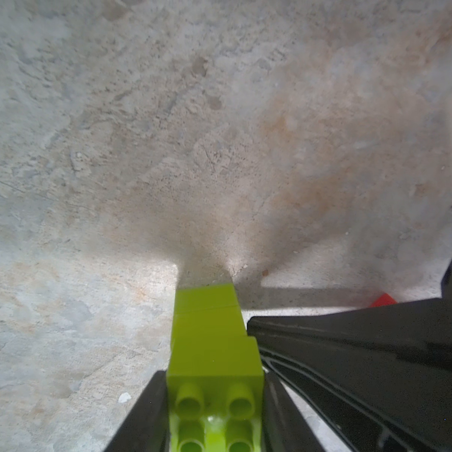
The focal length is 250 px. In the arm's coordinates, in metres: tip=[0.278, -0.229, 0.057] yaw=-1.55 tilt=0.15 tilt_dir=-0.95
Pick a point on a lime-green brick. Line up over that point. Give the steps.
Lime-green brick: pixel (214, 369)
Spot straight below the gripper: (218, 381)
Error right in the image ≈ -0.003 m
Error up in the image ≈ 0.013 m
Image right, in the arm's axes = (cos(yaw), sin(yaw)) = (cos(-1.55), sin(-1.55)) = (0.021, -1.000)
Image up, in the arm's axes = (-sin(yaw), cos(yaw)) = (1.000, 0.021)
Move = error right * image right + error up * image up = -0.003 * (0.021, -1.000) + 0.013 * (1.000, 0.021) = (0.013, 0.003) m
Target = tip + move = (0.278, -0.229) + (0.013, 0.003) = (0.291, -0.226) m
Distance to move = sqrt(0.013^2 + 0.003^2) = 0.013 m
Lined up before the move (within 0.02 m)? 0.013 < 0.02, so yes
